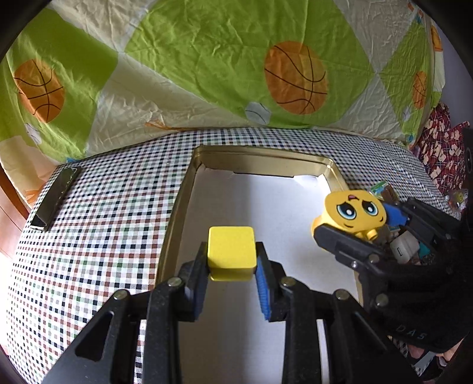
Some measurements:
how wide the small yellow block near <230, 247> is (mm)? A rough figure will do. The true width of the small yellow block near <230, 247> is 28 millimetres.
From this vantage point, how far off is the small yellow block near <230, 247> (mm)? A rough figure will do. Along the camera's viewing axis, the small yellow block near <230, 247> is 104 millimetres out.
